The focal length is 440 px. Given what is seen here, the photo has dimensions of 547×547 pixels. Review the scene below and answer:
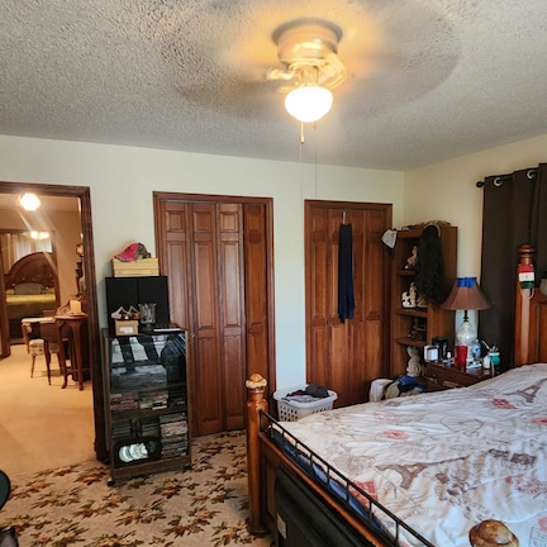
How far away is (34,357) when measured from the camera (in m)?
6.76

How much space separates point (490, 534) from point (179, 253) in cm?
338

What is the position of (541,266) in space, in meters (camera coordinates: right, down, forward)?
(2.02, -0.04, 3.26)

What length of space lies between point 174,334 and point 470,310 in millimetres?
2524

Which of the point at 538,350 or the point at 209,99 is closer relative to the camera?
the point at 209,99

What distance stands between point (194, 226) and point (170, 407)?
1.59 meters

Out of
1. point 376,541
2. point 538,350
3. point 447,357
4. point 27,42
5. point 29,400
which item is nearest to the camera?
point 376,541

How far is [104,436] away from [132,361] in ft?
2.63

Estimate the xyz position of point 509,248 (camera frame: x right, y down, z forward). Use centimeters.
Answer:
(191, -19, 353)

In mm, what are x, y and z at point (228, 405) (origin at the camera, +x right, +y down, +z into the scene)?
(-430, 1285, 4175)

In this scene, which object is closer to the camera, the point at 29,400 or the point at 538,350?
the point at 538,350

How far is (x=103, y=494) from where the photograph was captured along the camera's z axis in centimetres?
304

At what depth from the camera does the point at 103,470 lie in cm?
342

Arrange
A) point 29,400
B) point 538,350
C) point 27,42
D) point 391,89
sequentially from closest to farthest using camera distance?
point 27,42 → point 391,89 → point 538,350 → point 29,400

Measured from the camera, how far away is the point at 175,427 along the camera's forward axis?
3358 millimetres

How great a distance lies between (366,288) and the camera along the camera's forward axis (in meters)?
4.66

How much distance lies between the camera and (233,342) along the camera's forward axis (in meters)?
4.19

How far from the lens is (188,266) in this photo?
13.1ft

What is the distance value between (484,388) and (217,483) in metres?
2.03

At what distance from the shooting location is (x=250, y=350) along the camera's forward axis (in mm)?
4227

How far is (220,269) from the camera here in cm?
413

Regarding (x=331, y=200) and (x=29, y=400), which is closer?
(x=331, y=200)

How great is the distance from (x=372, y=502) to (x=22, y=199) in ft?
17.4
